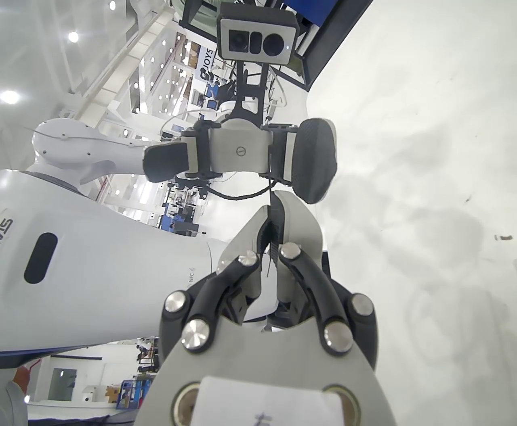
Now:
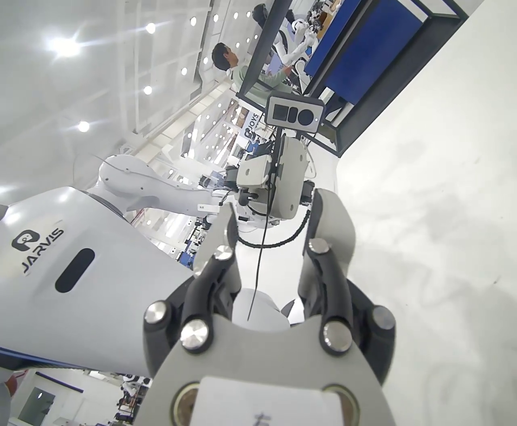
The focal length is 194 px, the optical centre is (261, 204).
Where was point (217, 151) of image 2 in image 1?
[173, 100]
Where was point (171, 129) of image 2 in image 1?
[112, 81]
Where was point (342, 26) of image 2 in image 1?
out of view
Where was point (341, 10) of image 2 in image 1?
out of view
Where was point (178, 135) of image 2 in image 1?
[123, 87]
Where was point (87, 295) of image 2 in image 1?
[65, 280]
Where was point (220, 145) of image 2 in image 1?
[175, 92]
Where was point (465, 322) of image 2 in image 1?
[442, 238]
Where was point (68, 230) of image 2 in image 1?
[18, 218]
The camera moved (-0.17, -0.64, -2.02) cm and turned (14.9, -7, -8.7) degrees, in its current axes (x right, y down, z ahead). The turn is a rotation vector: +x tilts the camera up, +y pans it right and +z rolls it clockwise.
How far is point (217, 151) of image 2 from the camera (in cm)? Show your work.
Match in image 1: (173, 100)
Lens distortion: small
Corrected for the turn = (173, 100) rotated by (-14.9, 7, 8.7) degrees = (218, 152)
Disparity in x = 218 - 217 = 1 px, too small to triangulate
Depth ≈ 602.3 cm
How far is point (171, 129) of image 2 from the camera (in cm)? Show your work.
Match in image 1: (112, 81)
Lens distortion: too large to triangulate
Depth ≈ 527.3 cm
